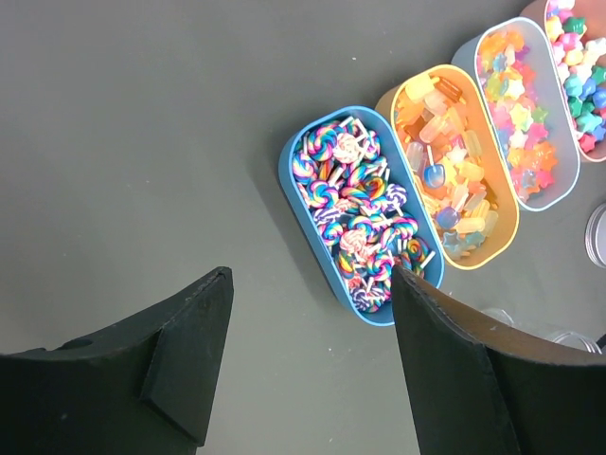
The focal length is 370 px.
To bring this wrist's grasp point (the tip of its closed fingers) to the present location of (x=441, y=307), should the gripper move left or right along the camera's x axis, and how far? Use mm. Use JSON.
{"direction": "right", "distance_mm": 35}

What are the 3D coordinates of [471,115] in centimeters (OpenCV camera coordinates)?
(16.2, -11.2, 36.4)

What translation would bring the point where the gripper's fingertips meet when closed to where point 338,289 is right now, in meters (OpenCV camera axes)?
(0.026, 0.035, 0.177)

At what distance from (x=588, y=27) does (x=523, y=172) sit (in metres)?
0.185

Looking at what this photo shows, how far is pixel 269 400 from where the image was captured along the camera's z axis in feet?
1.119

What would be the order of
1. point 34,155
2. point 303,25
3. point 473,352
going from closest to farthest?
point 473,352 → point 34,155 → point 303,25

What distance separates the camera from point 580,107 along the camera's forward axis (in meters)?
0.410

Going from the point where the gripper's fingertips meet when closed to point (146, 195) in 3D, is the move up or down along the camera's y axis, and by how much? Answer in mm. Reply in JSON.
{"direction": "up", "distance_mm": 45}

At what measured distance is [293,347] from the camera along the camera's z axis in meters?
0.345

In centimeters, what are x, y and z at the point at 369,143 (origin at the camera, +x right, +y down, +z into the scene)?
(5.4, -7.4, 32.5)

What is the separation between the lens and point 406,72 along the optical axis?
368mm

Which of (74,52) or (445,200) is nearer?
(74,52)

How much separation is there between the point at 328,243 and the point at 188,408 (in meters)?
0.242

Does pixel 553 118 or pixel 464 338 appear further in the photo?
pixel 553 118

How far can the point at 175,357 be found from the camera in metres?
0.089

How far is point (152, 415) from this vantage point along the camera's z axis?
0.252 feet

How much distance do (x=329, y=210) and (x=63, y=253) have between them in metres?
0.207

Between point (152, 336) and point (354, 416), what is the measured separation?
1.141 feet

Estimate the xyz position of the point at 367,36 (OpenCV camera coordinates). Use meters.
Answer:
(0.057, -0.183, 0.352)

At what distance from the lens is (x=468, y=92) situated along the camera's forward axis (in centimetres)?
35.3

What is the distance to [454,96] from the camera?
35.5cm

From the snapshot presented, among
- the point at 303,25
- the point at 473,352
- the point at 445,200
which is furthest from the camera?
the point at 445,200

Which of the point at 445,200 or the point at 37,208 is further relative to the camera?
the point at 445,200

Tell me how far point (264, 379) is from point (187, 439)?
255 mm

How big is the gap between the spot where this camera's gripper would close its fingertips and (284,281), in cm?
19.3

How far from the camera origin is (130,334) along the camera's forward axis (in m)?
0.080

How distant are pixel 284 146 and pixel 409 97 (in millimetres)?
127
